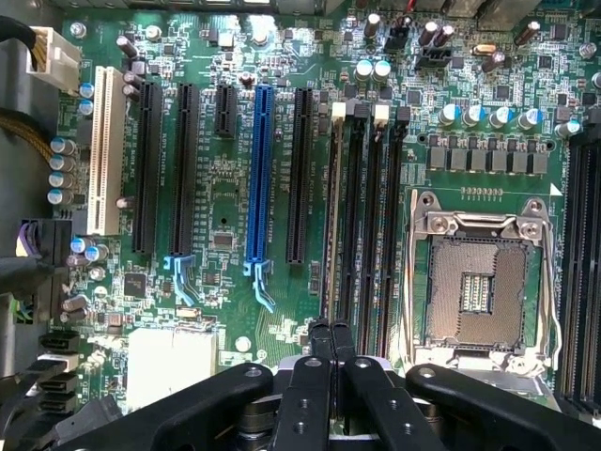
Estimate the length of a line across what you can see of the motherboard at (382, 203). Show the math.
Physical size ≈ 27.3 cm
Edges: (56, 209), (564, 200)
Apparent size = √((564 - 56)² + (209 - 200)²) = 508 px
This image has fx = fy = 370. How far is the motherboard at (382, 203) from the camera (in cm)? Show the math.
Depth = focal length · physical size / apparent size = 370 · 27.3 / 508 = 19.9 cm
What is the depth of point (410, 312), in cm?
19.2
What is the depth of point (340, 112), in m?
0.18
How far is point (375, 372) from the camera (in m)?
0.11
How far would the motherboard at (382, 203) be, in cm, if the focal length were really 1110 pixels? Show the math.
Depth = focal length · physical size / apparent size = 1110 · 27.3 / 508 = 59.7 cm
